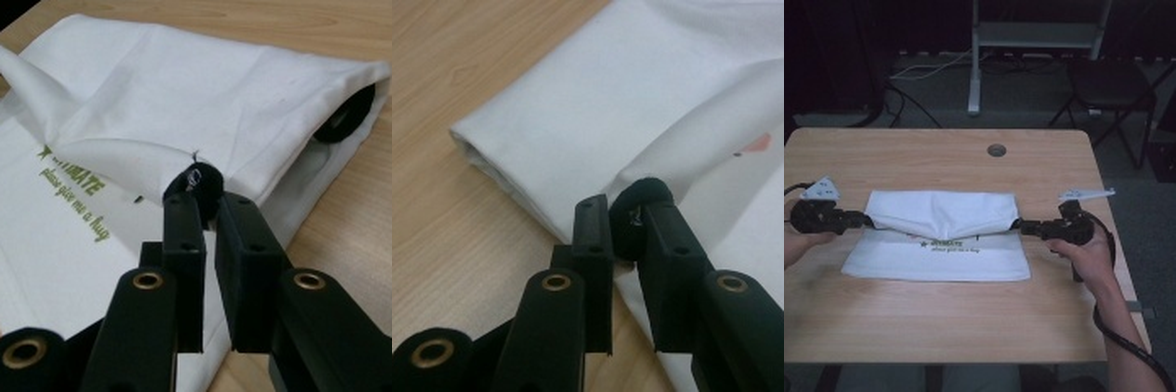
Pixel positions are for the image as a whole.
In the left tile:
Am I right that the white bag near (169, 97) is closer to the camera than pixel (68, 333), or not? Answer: No
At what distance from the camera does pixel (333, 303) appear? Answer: Its depth is about 0.065 m.
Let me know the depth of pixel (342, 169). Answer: 0.170 m or so.
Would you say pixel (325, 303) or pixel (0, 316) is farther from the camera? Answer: That would be pixel (0, 316).
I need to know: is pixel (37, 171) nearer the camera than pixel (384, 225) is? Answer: No
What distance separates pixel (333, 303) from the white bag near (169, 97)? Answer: About 0.179 m, straight-line.
